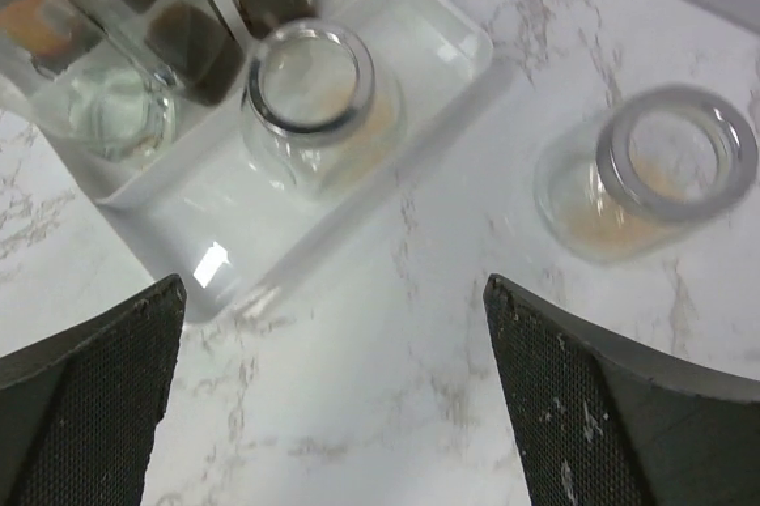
left or right the jar at (645, 173)	Right
fingertips to the jar at (645, 173) along approach axis	96 millimeters
measured depth of the white tray at (203, 216)	370 millimeters
lateral move to align with the white tray at (203, 216)	Left by 95 millimeters
